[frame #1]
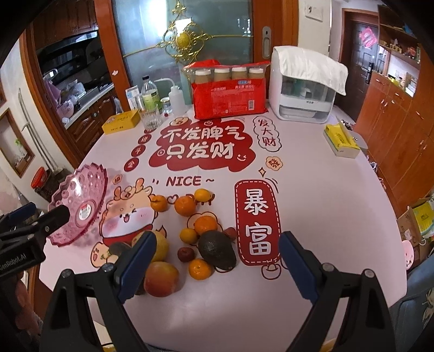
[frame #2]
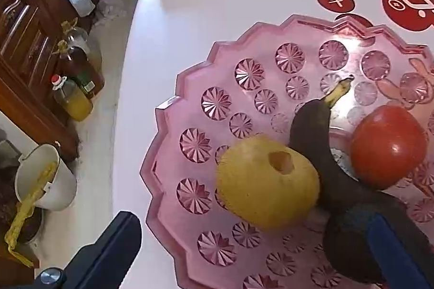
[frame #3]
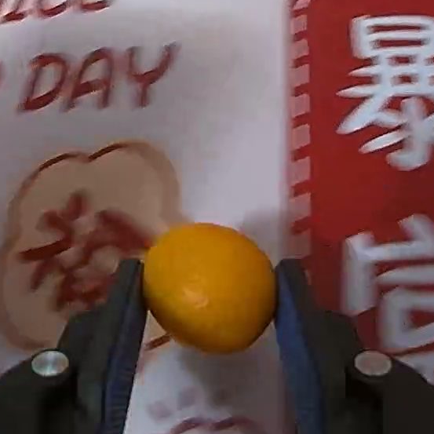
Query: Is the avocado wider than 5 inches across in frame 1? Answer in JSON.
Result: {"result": false}
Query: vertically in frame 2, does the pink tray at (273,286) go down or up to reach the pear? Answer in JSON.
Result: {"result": "up"}
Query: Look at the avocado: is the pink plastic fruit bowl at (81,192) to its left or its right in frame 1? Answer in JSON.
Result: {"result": "left"}
